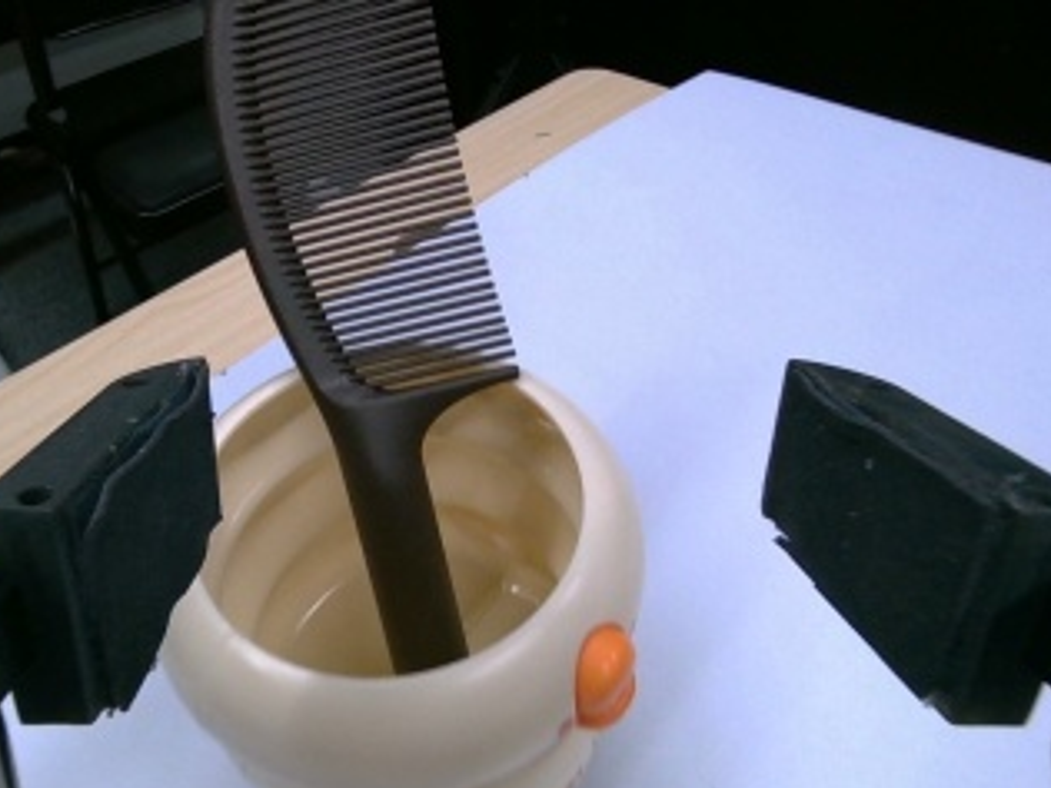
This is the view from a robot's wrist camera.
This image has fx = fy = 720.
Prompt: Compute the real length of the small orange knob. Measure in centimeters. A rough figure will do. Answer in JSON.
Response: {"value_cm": 2}

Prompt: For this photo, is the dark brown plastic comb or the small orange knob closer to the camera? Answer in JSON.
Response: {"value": "small orange knob"}

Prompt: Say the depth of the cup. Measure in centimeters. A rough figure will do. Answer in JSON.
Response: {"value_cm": 12}

